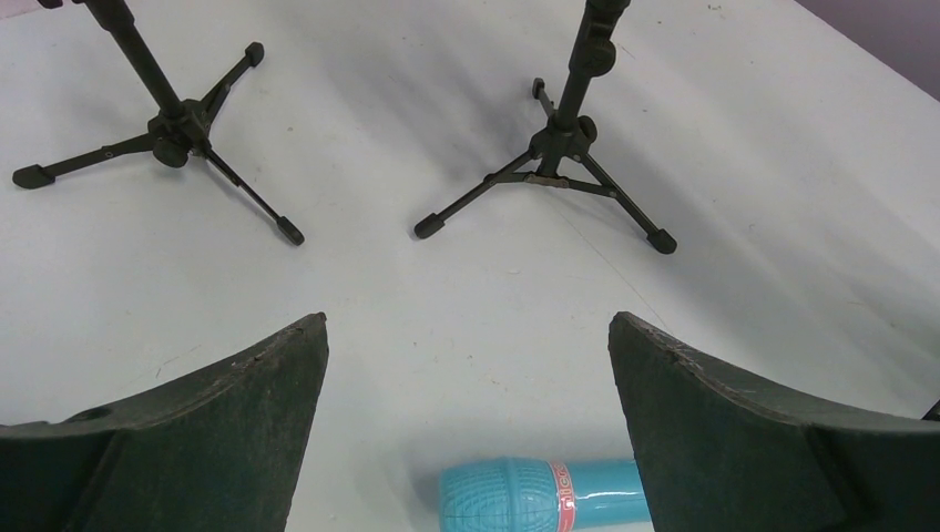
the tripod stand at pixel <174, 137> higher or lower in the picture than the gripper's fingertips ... Higher
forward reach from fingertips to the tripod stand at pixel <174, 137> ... 21.2 centimeters
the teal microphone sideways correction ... Right: 1.7 centimeters
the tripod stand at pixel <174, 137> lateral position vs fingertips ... Left: 21.5 centimeters
